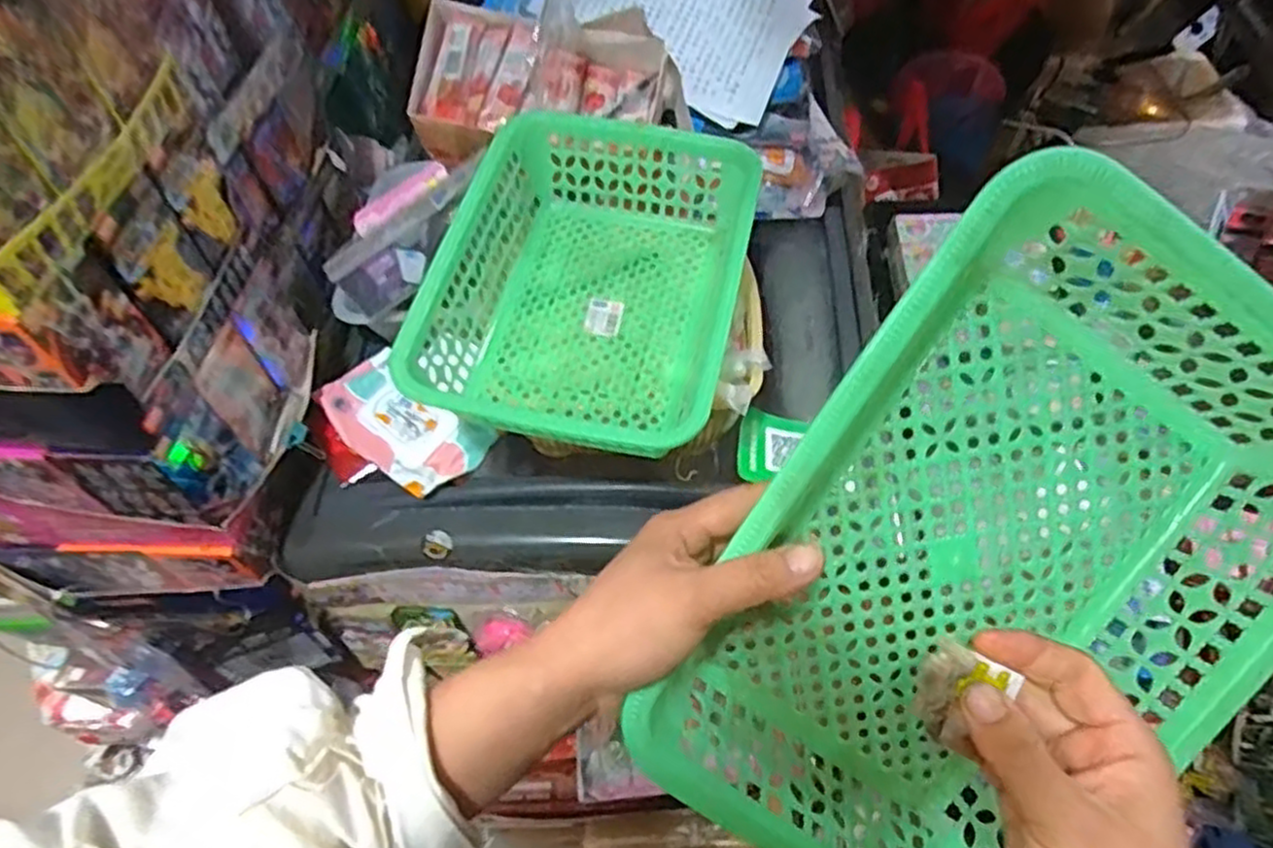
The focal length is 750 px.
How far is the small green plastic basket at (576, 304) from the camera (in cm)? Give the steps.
Edges: (609, 120), (538, 439)
Real size ≈ 26.5 cm
Apparent size = √((609 - 538)² + (439 - 120)²) = 327 px
Depth = focal length × real size / apparent size = 750 × 26.5 / 327 = 60.8 cm
